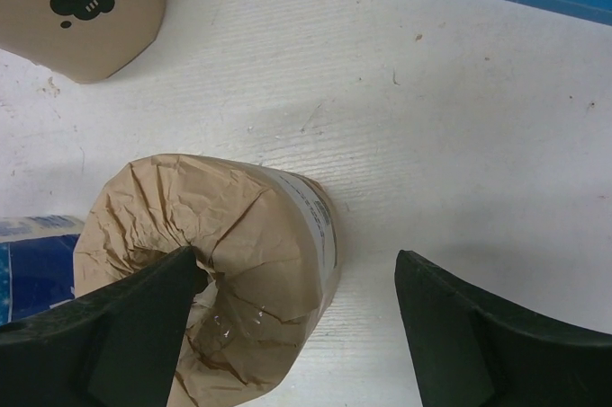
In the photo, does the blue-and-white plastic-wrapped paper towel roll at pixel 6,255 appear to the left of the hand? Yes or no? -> Yes
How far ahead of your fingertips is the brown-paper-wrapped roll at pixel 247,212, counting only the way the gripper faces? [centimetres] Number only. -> 0.8
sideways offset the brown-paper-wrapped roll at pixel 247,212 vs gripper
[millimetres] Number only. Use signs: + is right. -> -17
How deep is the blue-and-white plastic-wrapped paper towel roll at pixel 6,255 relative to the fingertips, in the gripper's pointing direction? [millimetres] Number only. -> 35
